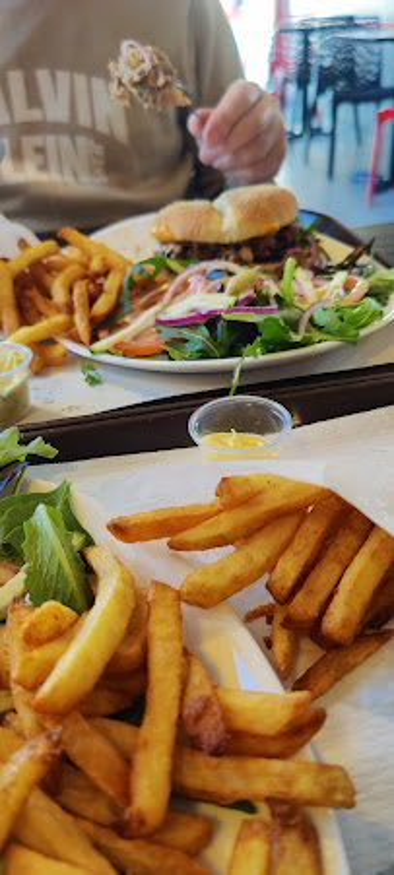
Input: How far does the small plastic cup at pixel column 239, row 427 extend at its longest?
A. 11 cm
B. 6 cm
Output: B
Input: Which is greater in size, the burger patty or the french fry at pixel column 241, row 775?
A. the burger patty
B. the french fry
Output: A
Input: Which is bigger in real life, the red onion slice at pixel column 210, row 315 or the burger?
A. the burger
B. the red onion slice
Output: A
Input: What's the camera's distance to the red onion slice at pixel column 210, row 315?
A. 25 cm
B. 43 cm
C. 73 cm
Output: C
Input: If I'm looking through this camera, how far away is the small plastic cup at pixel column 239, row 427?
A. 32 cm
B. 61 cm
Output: B
